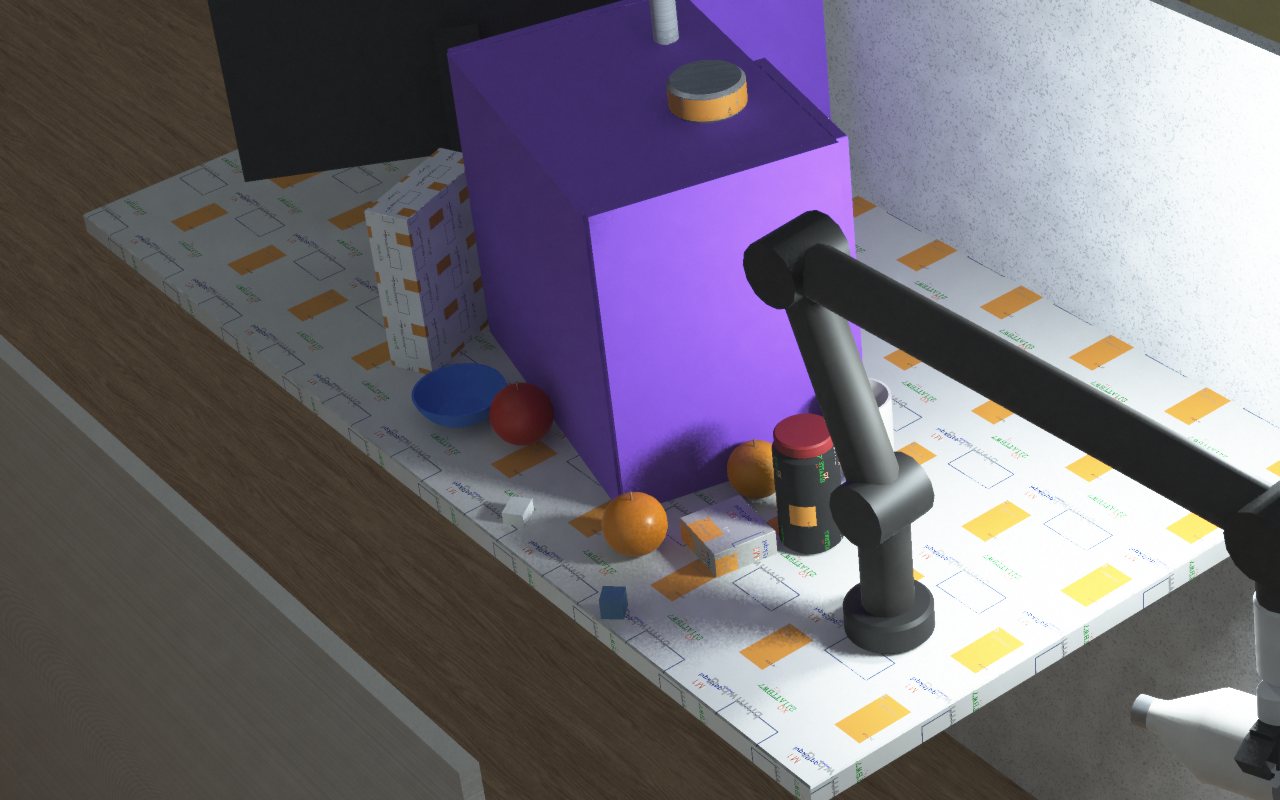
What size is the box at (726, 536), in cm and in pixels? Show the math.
Physical span ≈ 8.2 cm
Edge pixels: (692, 550), (764, 521)
Span in pixels = √((764 - 692)² + (550 - 521)²) = 78 px
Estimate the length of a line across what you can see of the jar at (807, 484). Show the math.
Physical span ≈ 14.9 cm
Edge pixels: (801, 414), (814, 553)
Span in pixels = √((814 - 801)² + (553 - 414)²) = 140 px
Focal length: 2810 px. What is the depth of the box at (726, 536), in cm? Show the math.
Depth = focal length × physical span / span in pixels = 2810 × 8.2 / 78 = 295.4 cm
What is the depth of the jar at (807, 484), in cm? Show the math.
Depth = focal length × physical span / span in pixels = 2810 × 14.9 / 140 = 299.1 cm
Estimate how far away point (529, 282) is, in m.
3.132
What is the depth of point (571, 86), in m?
3.076
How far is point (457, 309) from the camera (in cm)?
332.9
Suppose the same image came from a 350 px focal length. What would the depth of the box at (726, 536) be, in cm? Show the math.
Depth = focal length × physical span / span in pixels = 350 × 8.2 / 78 = 36.8 cm
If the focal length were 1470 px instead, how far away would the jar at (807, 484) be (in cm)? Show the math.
Depth = focal length × physical span / span in pixels = 1470 × 14.9 / 140 = 156.4 cm
